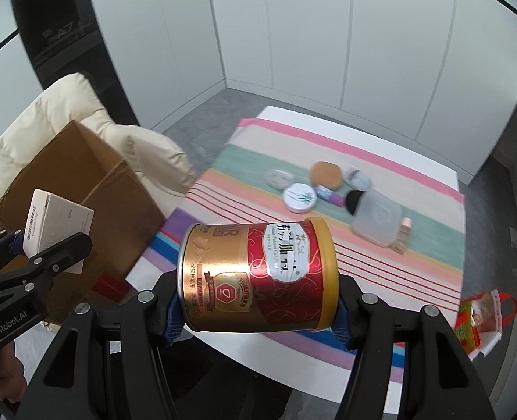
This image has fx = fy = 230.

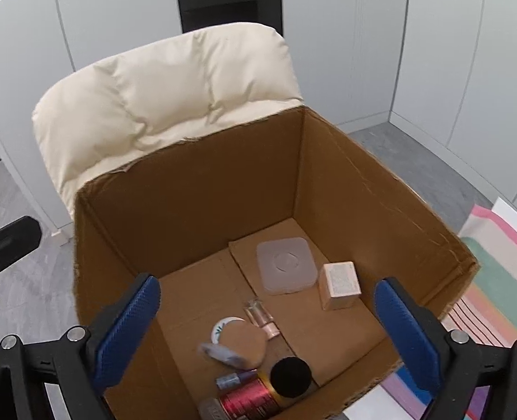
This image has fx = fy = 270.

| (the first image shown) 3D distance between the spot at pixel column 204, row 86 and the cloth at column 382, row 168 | 1.366 m |
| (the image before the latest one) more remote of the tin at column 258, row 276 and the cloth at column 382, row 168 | the cloth |
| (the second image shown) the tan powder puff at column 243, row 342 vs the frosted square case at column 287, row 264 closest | the tan powder puff |
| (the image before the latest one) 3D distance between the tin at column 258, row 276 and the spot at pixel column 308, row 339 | 0.257 m |
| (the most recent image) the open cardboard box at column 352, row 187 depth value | 0.301 m |
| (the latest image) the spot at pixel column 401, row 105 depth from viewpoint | 1.312 m |
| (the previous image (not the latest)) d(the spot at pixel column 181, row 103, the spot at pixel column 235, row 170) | 1.142 m |
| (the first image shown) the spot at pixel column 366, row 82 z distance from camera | 0.921 m |
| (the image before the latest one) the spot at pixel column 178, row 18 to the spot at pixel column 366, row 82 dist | 1.102 m |
